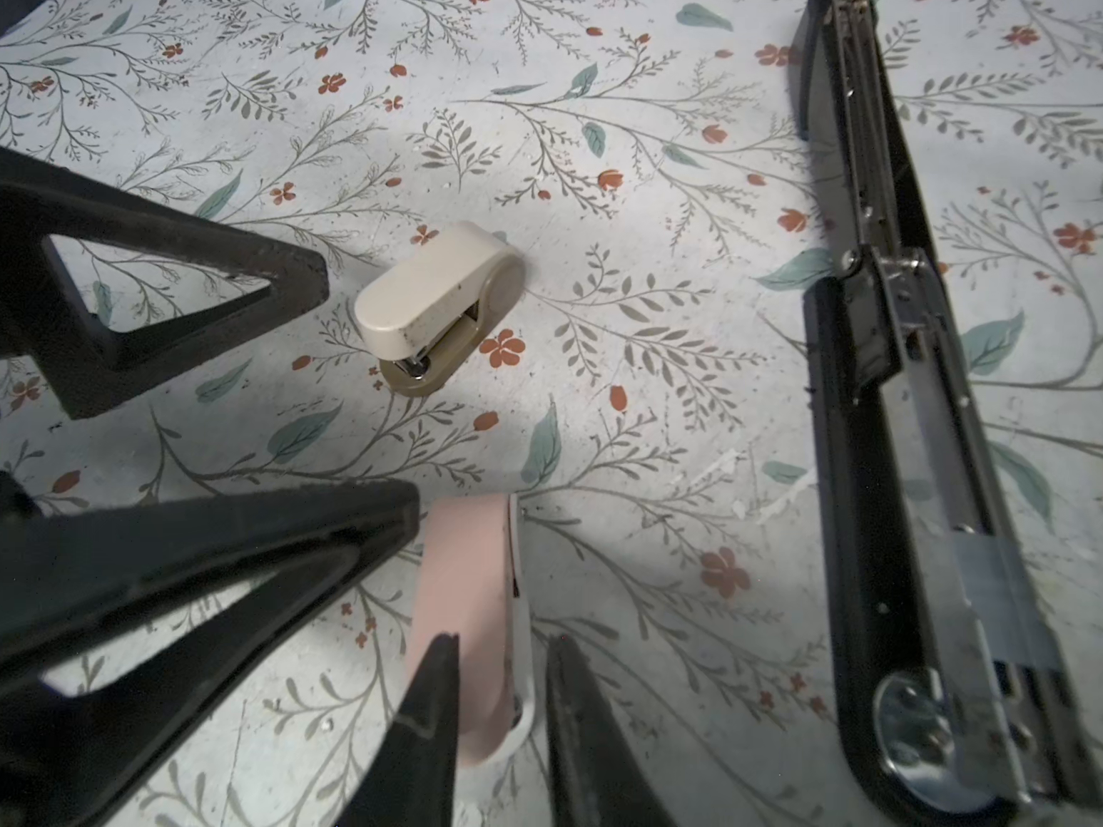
Measured end to end, the small cream stapler near <430, 308> is approximately 6.3 cm.
The width across the small cream stapler near <430, 308> works out to 4.0 cm.
A string stretched from the small cream stapler near <430, 308> to the long black stapler near <958, 712> would measure 16.4 cm.
In this photo, of the small cream stapler near <430, 308> and the long black stapler near <958, 712>, the more distant one is the small cream stapler.
